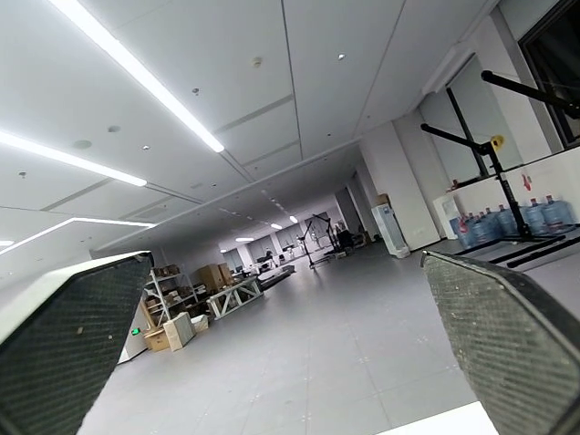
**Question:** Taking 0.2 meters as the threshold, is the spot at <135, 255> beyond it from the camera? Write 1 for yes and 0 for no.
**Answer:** 0

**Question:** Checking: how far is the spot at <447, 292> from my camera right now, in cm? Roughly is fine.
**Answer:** The camera is 8 centimeters from the spot at <447, 292>.

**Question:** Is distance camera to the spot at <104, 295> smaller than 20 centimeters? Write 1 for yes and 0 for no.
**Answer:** 1

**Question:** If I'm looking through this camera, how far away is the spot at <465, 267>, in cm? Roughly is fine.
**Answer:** It's roughly 7 centimeters from the lens.

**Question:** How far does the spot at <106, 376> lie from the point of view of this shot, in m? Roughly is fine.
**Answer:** I'd say 0.08 meters.

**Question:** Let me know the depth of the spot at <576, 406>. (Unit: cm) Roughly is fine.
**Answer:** The depth is 5 centimeters.

